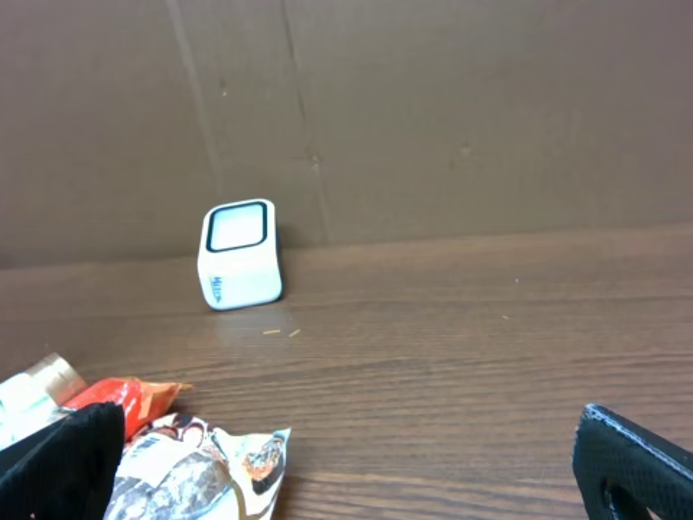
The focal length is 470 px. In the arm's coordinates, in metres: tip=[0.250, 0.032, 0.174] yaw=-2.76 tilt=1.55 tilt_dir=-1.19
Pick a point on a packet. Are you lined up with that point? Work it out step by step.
Packet: pixel (145, 397)
Going straight down, the gripper lands: below the image
Offset right in the image ≈ -0.180 m
Offset up in the image ≈ 0.205 m
Image right, in the arm's axes = (cos(yaw), sin(yaw)) = (cos(-2.76), sin(-2.76)) = (-0.928, -0.372)
Image up, in the arm's axes = (-sin(yaw), cos(yaw)) = (0.372, -0.928)
Move = offset right × image right + offset up × image up = -0.180 × (-0.928, -0.372) + 0.205 × (0.372, -0.928) = (0.243, -0.123) m
New position = tip + move = (0.250, 0.032) + (0.243, -0.123) = (0.493, -0.091) m
Distance to move = √(0.243² + (-0.123)²) = 0.272 m
Lined up (within 0.02 m)? 0.272 ≥ 0.02, so no
